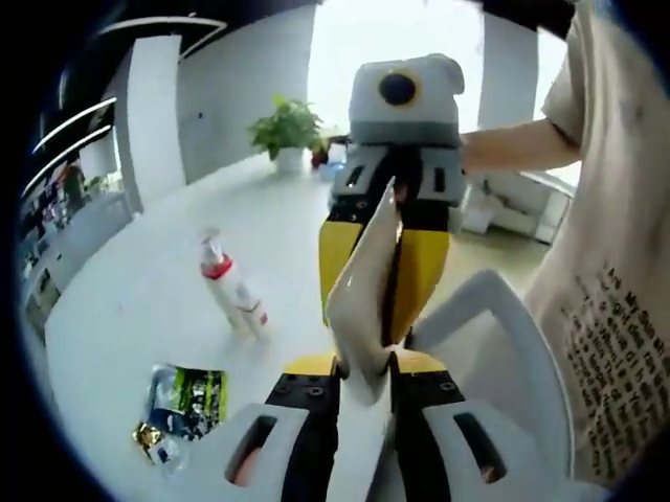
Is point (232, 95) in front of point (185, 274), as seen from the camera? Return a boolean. False
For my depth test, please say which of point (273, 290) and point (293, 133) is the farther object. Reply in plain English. That's point (293, 133).
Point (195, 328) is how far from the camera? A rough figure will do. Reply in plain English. Roughly 29 cm.
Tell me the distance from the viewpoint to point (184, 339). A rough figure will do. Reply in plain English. The depth is 27 cm.
